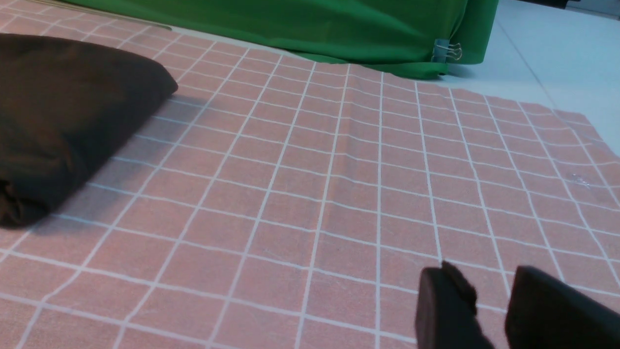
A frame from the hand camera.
Report the depth value at the surface at (x=260, y=298).

The camera is 27.5cm from the surface at (x=260, y=298).

Is the surface at (x=148, y=100) out past 94cm from the camera?

No.

At what distance from the camera does the surface at (x=118, y=23) appear?

About 60.8cm from the camera.

In three-dimensional space, how far apart are the surface at (x=31, y=286) and the surface at (x=45, y=274)?

It comes to 1.0cm.

What depth does the camera see the surface at (x=153, y=75) at?

42.8cm.

How far is the surface at (x=222, y=159) from where the picture was taken?

Around 38.8cm.

